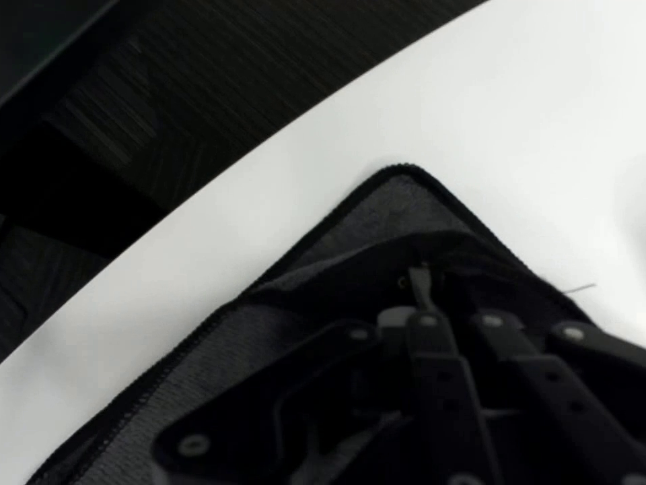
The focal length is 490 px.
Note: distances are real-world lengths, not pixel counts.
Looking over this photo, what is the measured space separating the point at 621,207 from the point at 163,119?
101.7 cm

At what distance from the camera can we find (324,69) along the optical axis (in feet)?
3.527

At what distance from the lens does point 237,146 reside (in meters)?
1.048

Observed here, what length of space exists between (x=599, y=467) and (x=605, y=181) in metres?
0.187

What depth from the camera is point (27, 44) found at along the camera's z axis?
150mm

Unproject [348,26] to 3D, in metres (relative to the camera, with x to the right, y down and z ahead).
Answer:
(0.058, -0.480, 1.098)

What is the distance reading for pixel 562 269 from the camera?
216 millimetres

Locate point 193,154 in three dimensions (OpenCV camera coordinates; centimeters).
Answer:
(-27.3, -18.6, 105.3)

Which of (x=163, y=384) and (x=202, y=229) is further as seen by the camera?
(x=202, y=229)

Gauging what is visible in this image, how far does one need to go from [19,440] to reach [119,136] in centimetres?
97.0

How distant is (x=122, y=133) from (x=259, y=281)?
3.247ft

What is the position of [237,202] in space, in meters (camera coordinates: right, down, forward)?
(-0.040, -0.019, 0.234)

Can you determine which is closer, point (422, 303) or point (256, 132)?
point (422, 303)

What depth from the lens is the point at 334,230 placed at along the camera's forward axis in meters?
0.218

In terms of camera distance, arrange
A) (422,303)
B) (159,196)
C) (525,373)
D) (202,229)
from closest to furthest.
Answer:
(525,373), (422,303), (202,229), (159,196)

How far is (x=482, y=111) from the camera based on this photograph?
23.5 centimetres

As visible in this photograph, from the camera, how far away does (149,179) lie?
1051 mm

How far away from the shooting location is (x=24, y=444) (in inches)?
8.59

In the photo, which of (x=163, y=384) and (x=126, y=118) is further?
(x=126, y=118)

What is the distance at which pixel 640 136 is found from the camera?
8.91 inches

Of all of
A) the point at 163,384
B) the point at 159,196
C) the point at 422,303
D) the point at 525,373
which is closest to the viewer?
the point at 525,373

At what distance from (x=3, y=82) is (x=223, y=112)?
95.9 centimetres
